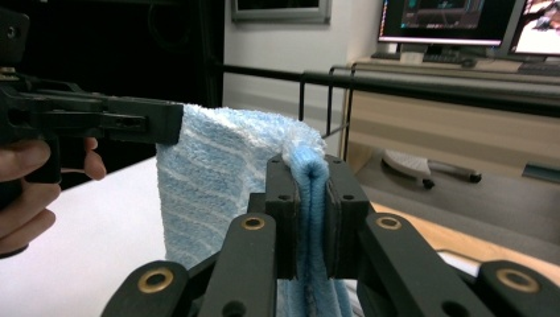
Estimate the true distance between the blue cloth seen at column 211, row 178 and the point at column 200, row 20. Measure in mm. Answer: A straight line from the blue cloth seen at column 211, row 178 to the point at column 200, row 20 would be 1535 mm long.
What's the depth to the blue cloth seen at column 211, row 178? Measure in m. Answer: Relative to the camera, the blue cloth seen at column 211, row 178 sits at a depth of 0.158 m.
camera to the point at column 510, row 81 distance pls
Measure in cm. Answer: The distance from the camera to the point at column 510, row 81 is 110.0 cm.
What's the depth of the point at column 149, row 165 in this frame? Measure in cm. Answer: Measured from the camera, the point at column 149, row 165 is 66.0 cm away.
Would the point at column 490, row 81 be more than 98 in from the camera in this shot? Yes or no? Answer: no
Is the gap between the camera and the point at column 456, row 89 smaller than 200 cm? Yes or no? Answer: yes
